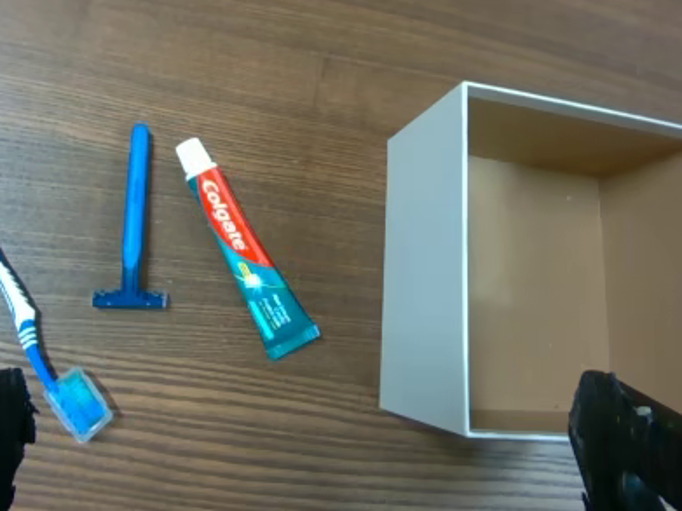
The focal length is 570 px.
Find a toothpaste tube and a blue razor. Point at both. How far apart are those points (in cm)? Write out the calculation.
Toothpaste tube: pixel (288, 328), depth ≈ 34.7 cm
Blue razor: pixel (129, 295), depth ≈ 33.0 cm
Offset across the image ≈ 9.5 cm
Depth offset = 34.7 - 33.0 = 1.7 cm
Straight-line distance = √(offset across the image² + depth offset²) = √(9.5² + 1.7²) = 9.7 cm
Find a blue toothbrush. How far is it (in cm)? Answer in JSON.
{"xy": [75, 398], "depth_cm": 30.9}
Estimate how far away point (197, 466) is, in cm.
32.7
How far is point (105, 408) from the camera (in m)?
0.311
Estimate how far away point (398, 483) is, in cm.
35.5
